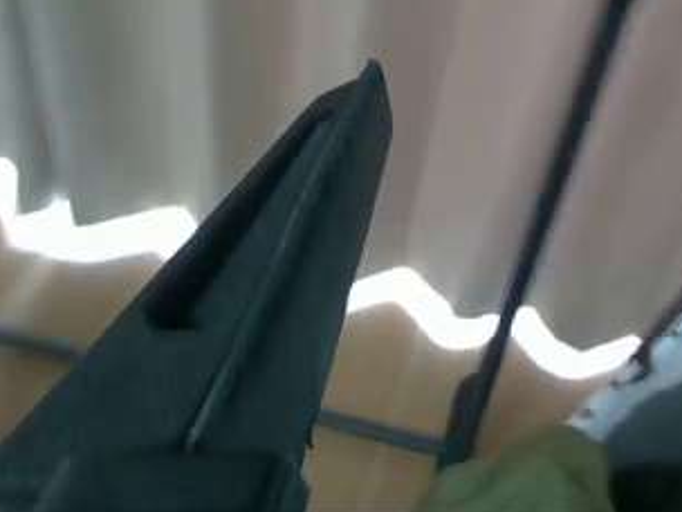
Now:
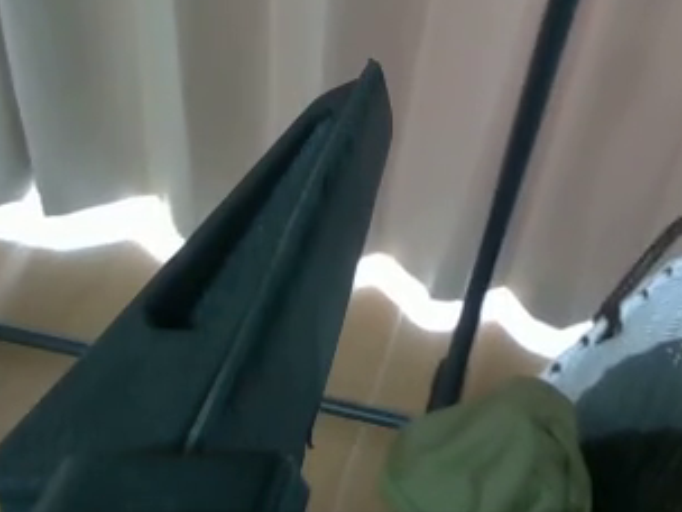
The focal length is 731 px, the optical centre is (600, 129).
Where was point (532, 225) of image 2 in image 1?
[556, 245]
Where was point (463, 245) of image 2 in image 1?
[489, 262]
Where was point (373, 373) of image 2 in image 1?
[393, 393]
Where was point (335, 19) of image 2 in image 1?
[365, 37]
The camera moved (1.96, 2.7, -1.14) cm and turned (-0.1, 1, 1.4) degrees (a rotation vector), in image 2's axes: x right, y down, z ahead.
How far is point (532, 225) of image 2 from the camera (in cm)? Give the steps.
In image 1: (556, 245)
Lens distortion: small
With the camera's turn undone = (556, 245) rotated by (0.1, -1, -1.4) degrees = (546, 245)
Parallax in y = 245 - 225 = 20 px
Pixels from centre = 245 - 129 = 116 px
Depth = (focal length * move down - pixels from centre * move ahead) / parallax = (731 * 2.7 - 116 * (-1.14)) / 20 = (1973.7 - (-132.24)) / 20 = 2105.94 / 20 = 105.3 cm
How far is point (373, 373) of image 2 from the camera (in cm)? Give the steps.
In image 1: (393, 393)
Lens distortion: small
With the camera's turn undone = (393, 393) rotated by (0.1, -1, -1.4) degrees = (386, 398)
Parallax in y = 398 - 373 = 25 px
Pixels from centre = 398 - 129 = 269 px
Depth = (focal length * move down - pixels from centre * move ahead) / parallax = (731 * 2.7 - 269 * (-1.14)) / 25 = (1973.7 - (-306.66)) / 25 = 2280.36 / 25 = 91.2 cm
